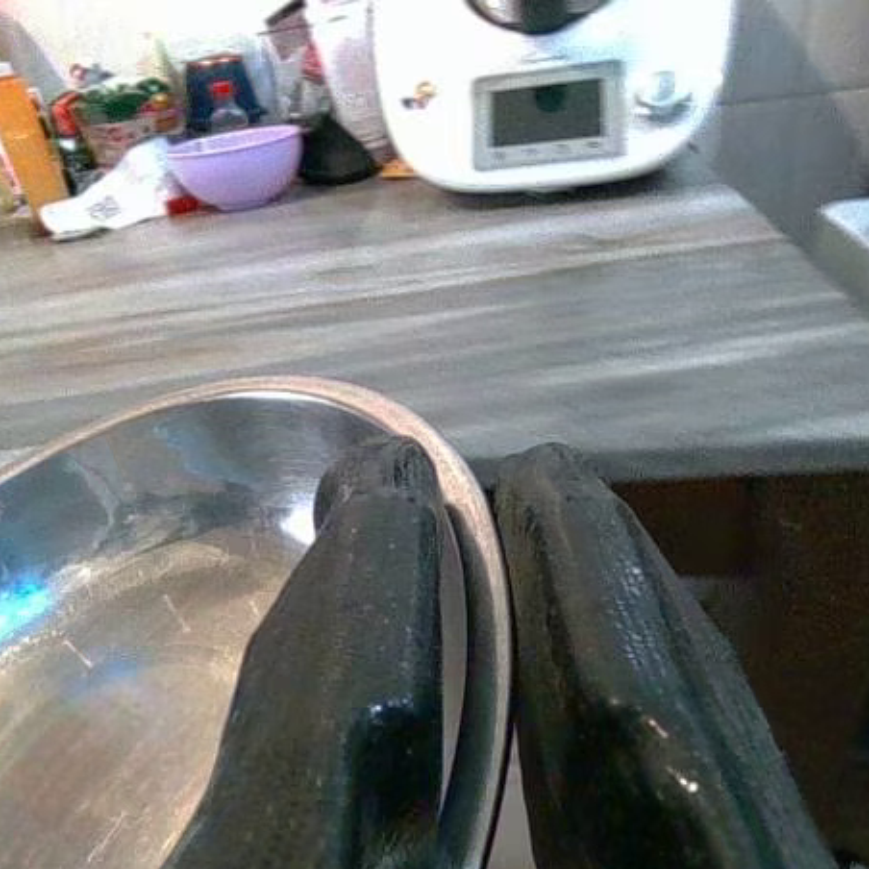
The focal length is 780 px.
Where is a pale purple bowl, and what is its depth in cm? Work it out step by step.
Location: (235, 172)
Edge pixels: (180, 182), (301, 157)
Apparent size = √((301 − 180)² + (182 − 157)²) = 124 px
Physical size ≈ 12.1 cm
Distance = focal length × physical size / apparent size = 780 × 12.1 / 124 = 76.1 cm
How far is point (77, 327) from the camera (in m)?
0.511
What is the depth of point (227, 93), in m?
0.831
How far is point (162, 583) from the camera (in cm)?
17.7
